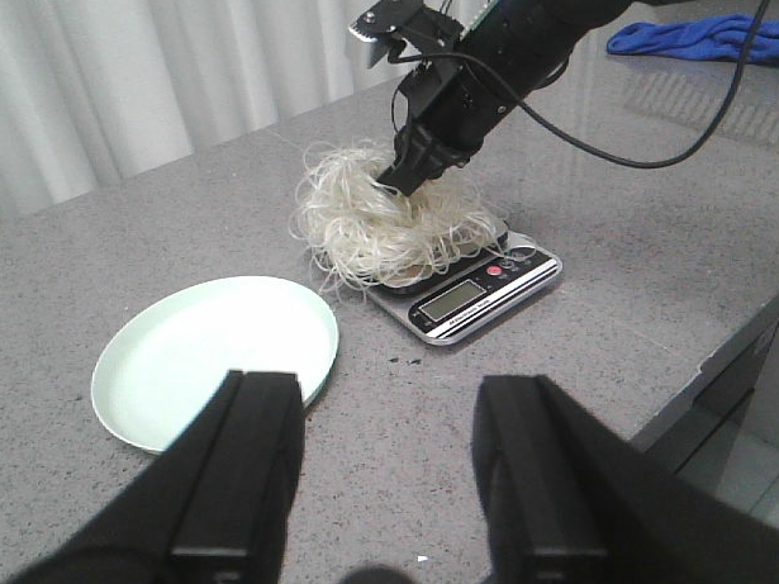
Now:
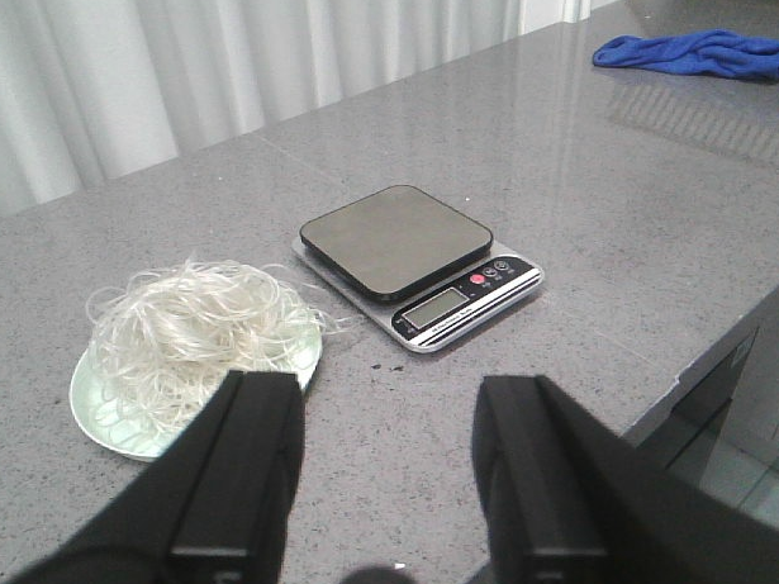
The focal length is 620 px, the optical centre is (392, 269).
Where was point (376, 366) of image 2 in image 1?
[394, 360]
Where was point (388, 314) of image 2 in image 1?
[404, 308]
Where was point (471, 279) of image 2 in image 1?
[488, 271]
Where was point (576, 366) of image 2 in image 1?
[596, 357]
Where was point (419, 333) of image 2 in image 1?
[437, 326]
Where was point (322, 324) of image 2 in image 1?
[338, 319]
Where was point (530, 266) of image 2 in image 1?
[547, 257]
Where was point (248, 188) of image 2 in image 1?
[263, 183]
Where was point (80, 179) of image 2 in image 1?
[96, 178]
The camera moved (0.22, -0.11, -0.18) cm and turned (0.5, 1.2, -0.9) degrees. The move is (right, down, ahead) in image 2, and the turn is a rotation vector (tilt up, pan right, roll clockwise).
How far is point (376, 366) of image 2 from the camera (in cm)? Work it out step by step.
In image 1: (394, 360)
Lens distortion: small
Without the rotation = (394, 360) rotated by (-0.5, -1.2, 0.9) degrees = (380, 365)
Disparity in x = 380 - 376 = 4 px, too small to triangulate
Depth by eye ≈ 47.7 cm
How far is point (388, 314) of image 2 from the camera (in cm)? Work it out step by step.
In image 1: (404, 308)
Lens distortion: small
Without the rotation = (404, 308) rotated by (-0.5, -1.2, 0.9) degrees = (390, 314)
Disparity in x = 390 - 388 = 2 px, too small to triangulate
Depth by eye ≈ 49.3 cm
